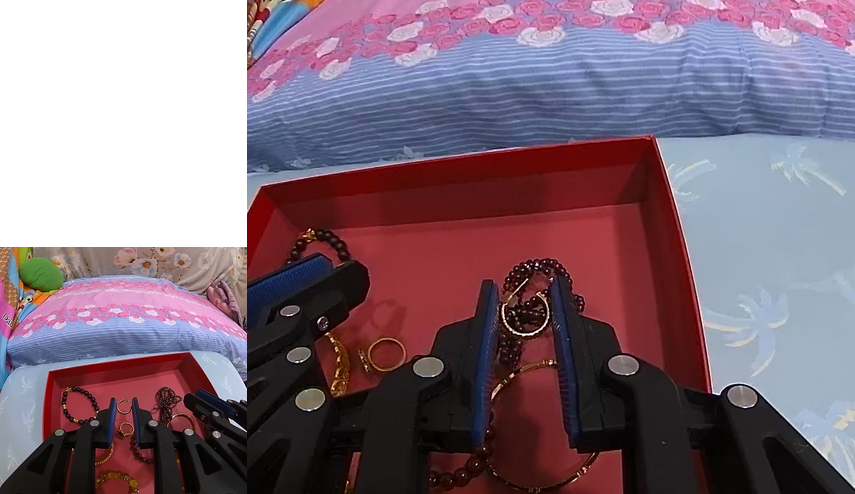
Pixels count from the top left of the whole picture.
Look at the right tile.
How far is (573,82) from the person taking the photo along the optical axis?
0.251 metres

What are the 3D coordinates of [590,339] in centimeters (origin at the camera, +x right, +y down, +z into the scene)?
(1.0, 2.3, 9.6)

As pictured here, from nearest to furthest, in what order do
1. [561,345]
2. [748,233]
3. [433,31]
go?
[561,345] < [748,233] < [433,31]

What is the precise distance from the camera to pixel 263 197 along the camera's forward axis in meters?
0.200

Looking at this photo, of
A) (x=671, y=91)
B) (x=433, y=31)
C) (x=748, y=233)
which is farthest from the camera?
(x=433, y=31)

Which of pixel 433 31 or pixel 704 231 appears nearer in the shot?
pixel 704 231

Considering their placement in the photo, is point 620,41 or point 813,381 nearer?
point 813,381

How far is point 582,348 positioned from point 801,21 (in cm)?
35.1

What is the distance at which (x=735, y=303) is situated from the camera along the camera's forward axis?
17.2 cm

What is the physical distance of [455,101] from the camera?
0.880ft

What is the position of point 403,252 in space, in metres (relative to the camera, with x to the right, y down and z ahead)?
(-0.086, 0.005, 0.216)

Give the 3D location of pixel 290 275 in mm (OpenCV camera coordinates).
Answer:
(-105, 15, 132)

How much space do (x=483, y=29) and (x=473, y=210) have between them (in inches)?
7.17

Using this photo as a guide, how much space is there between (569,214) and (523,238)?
1.12 inches

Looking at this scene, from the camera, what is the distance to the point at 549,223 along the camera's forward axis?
0.698ft

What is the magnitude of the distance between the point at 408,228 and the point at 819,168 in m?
0.263

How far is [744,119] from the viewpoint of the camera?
0.243 meters

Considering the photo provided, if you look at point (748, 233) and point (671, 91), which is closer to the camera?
point (748, 233)

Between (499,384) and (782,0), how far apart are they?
0.408 m

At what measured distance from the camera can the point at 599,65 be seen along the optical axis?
0.244 metres

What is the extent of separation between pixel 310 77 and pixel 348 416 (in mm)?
360

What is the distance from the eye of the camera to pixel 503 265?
7.99 inches

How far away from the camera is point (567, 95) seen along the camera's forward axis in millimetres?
255
